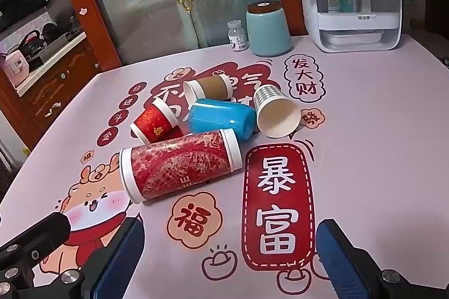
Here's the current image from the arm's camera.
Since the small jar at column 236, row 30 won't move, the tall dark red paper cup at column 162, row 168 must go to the right in the image to meet it.
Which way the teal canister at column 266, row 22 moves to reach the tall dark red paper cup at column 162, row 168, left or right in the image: left.
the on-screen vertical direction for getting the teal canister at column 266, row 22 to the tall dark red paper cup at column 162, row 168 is down
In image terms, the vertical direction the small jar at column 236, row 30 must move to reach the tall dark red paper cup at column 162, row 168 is down.
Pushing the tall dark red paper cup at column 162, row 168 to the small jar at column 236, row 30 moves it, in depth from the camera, farther
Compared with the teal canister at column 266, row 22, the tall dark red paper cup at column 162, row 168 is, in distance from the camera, closer.
